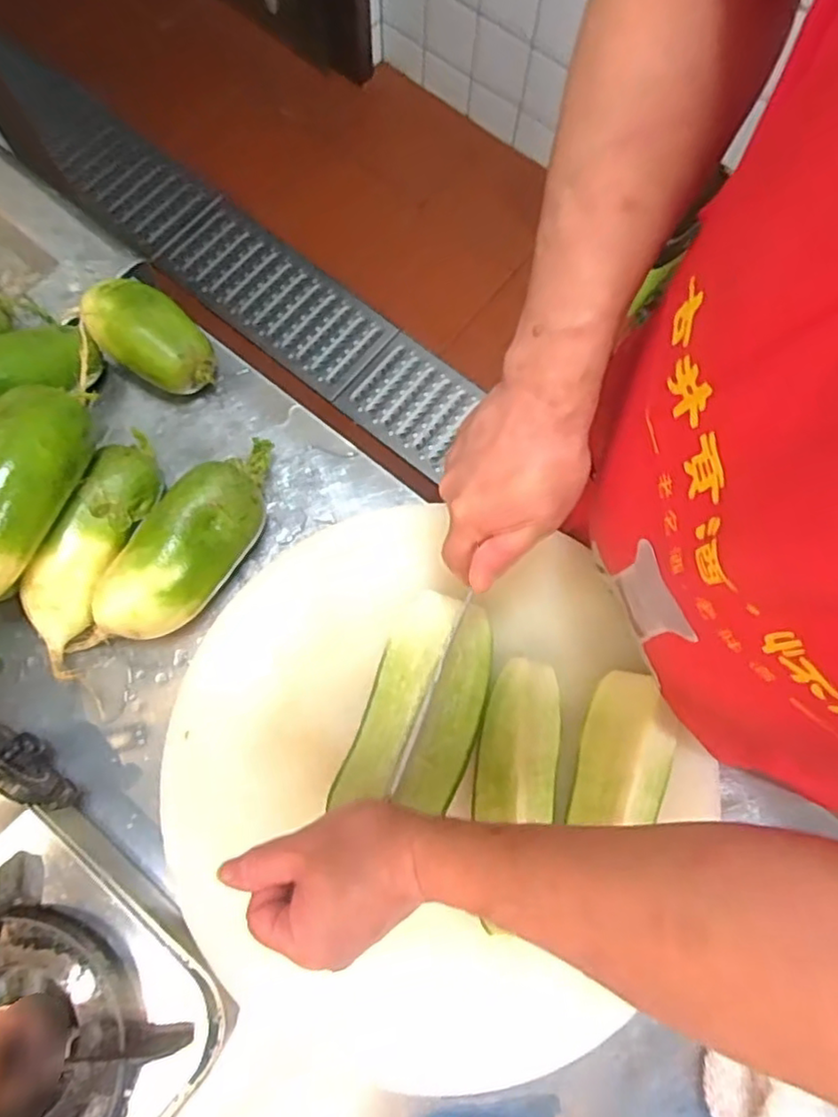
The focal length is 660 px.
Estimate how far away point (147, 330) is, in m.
0.57
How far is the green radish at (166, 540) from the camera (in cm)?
55.6
